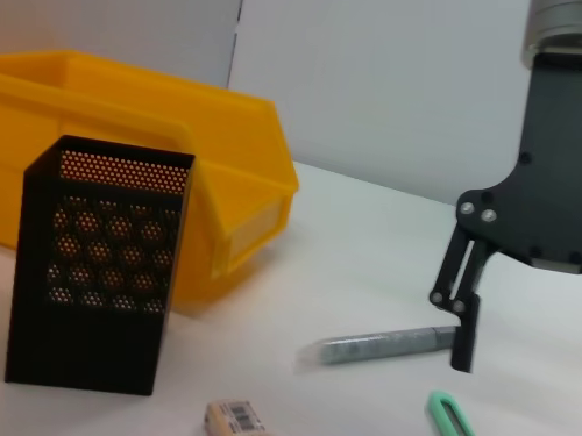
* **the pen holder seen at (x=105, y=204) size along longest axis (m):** 0.128
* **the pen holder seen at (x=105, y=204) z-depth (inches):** 13.0
